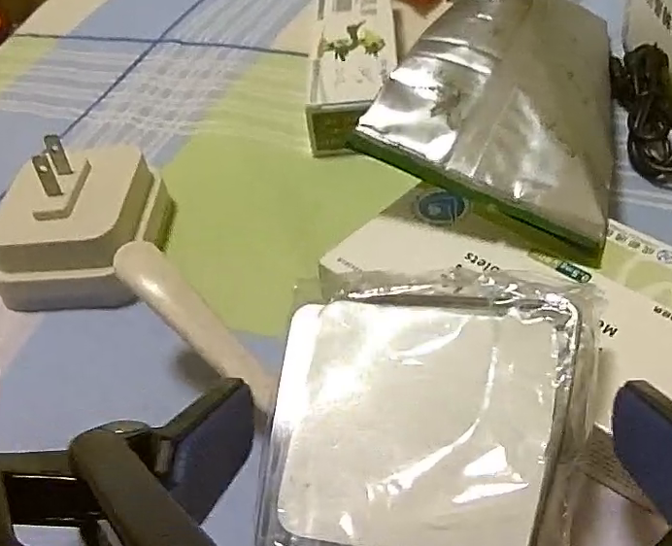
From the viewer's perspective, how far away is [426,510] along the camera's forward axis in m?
0.130

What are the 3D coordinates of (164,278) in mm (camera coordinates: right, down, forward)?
(-46, 2, 193)

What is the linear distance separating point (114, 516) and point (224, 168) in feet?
0.741

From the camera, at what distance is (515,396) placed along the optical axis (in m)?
0.129

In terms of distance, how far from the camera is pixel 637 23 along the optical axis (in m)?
0.295

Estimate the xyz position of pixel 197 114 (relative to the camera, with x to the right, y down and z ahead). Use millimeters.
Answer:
(-64, -71, 322)

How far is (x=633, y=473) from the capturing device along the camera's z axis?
11.1cm

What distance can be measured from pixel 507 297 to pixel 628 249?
81 mm

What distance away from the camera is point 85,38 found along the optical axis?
397 millimetres

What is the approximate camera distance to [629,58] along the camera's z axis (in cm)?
28.1

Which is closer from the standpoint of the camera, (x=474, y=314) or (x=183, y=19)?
(x=474, y=314)

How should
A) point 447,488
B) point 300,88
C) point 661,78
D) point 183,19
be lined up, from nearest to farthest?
point 447,488 < point 661,78 < point 300,88 < point 183,19

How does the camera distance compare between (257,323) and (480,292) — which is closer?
(480,292)

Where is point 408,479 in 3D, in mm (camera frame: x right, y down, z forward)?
(13, 39, 133)

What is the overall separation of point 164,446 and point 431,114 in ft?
0.471

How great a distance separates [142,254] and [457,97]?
105 mm

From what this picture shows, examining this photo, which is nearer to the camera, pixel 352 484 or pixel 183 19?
pixel 352 484

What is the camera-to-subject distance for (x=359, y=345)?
0.145m

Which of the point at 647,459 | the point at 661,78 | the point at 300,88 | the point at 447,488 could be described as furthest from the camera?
the point at 300,88

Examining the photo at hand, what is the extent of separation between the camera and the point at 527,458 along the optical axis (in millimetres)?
125

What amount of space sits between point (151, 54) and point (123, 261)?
0.211 meters

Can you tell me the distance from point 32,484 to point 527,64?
19.5 centimetres

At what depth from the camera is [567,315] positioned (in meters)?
0.132
